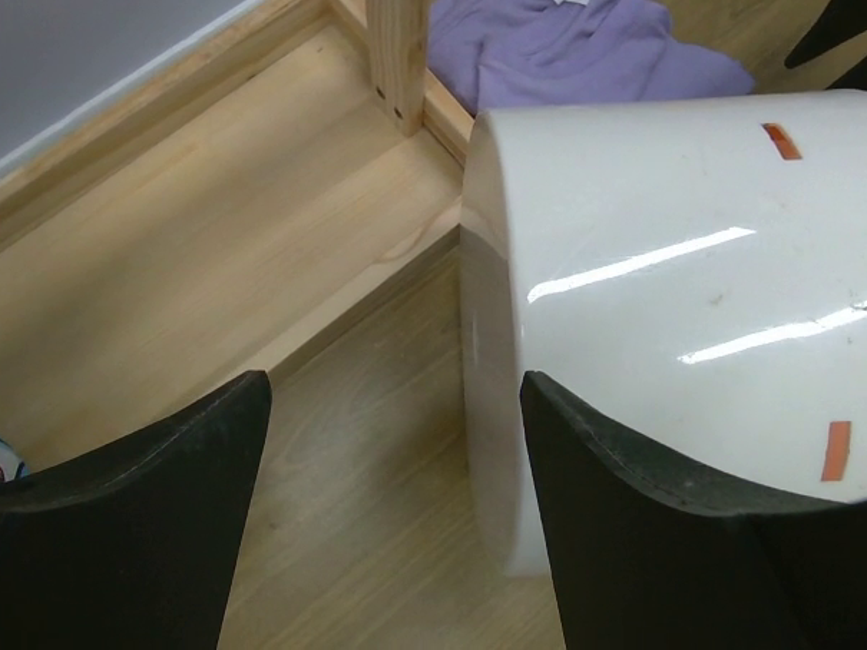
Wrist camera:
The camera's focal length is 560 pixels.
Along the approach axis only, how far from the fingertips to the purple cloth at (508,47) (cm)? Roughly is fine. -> ~37 cm
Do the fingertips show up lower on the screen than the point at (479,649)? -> nope
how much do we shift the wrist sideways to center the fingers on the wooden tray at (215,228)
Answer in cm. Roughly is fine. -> left by 16 cm
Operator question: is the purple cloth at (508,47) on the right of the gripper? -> yep
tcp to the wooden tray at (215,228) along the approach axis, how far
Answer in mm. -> ~258 mm
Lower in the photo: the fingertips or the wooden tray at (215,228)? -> the fingertips
